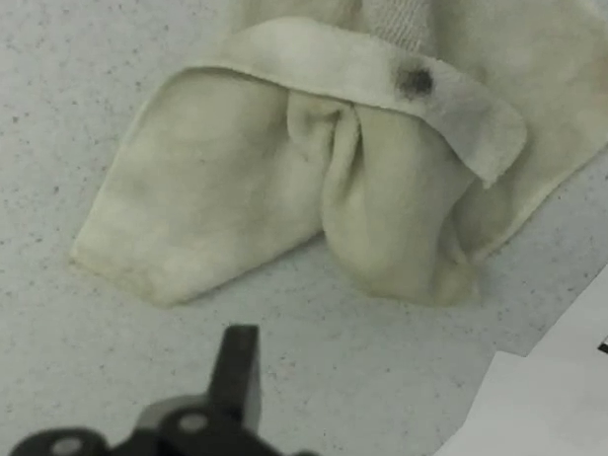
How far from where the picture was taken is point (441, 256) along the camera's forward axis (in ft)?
1.104

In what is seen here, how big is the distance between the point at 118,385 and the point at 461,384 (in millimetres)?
187

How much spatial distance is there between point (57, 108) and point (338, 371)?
0.642ft

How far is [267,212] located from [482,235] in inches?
4.11

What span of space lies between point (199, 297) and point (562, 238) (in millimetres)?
183

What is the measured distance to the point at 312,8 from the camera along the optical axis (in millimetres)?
295

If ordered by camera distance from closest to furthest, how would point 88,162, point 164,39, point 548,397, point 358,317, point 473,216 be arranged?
point 164,39 < point 88,162 < point 473,216 < point 358,317 < point 548,397

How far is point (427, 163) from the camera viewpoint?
31.2 cm

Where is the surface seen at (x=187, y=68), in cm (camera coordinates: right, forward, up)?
(-4.9, 30.4, 6.6)

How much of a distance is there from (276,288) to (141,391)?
0.096 meters

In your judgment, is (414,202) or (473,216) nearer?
(414,202)

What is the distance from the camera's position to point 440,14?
11.87 inches

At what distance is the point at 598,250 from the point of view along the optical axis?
1.199 ft

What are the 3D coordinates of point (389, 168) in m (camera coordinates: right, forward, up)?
(0.036, 0.310, 0.025)

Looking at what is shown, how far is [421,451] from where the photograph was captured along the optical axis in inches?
16.74

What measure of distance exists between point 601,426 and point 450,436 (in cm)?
9.2

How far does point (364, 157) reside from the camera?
0.316 m

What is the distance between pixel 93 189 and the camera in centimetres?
32.6

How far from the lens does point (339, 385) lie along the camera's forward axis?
0.395 metres

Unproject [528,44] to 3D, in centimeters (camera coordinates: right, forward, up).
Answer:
(9.5, 31.0, 7.8)

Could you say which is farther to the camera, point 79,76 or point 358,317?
point 358,317

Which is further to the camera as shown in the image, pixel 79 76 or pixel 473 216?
pixel 473 216

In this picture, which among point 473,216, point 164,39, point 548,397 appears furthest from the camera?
point 548,397
